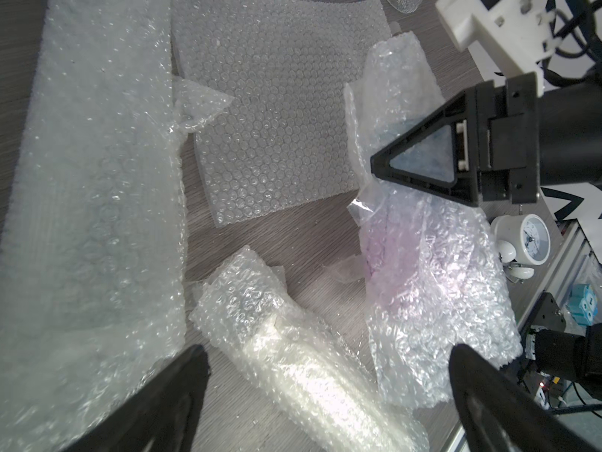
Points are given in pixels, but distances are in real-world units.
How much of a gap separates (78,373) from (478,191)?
9.02 inches

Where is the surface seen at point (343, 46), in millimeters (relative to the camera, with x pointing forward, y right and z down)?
(347, 62, -238)

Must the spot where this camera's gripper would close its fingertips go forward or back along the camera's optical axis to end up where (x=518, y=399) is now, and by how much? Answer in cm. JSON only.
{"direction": "back", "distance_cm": 3.3}

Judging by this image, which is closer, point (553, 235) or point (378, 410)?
point (378, 410)

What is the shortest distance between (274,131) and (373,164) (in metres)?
0.15

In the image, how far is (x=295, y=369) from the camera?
8.16 inches

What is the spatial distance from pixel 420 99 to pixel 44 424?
27.5cm

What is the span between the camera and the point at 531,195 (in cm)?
12.0

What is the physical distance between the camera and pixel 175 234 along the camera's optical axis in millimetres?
197

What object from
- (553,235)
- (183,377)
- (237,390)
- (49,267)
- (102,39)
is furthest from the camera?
(553,235)

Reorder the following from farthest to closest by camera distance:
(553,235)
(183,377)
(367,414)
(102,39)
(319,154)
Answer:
1. (553,235)
2. (319,154)
3. (367,414)
4. (102,39)
5. (183,377)

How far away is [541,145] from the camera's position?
13.1 cm

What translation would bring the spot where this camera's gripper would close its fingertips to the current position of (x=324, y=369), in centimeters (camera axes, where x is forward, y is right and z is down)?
(11.9, 1.2, 6.5)

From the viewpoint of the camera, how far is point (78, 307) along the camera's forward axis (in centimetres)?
14.6

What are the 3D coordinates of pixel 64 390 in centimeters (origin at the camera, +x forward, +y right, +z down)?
(13.8, -11.4, 7.5)

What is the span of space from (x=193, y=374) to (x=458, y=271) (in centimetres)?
17.1

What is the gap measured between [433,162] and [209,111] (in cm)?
18.3

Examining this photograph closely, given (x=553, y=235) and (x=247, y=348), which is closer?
(x=247, y=348)

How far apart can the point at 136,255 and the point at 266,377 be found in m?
0.13

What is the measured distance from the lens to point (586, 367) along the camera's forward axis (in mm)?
301

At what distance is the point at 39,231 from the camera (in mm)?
148

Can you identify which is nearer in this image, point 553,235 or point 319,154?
point 319,154

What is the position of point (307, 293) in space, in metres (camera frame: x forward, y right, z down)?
(0.280, 0.009, 0.069)

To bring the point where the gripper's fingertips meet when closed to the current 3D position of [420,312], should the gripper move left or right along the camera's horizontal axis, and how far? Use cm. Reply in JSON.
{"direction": "right", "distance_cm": 7.9}

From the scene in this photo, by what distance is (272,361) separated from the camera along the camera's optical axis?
20.5cm

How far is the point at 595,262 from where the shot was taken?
498mm

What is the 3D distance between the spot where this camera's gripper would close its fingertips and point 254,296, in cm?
12.1
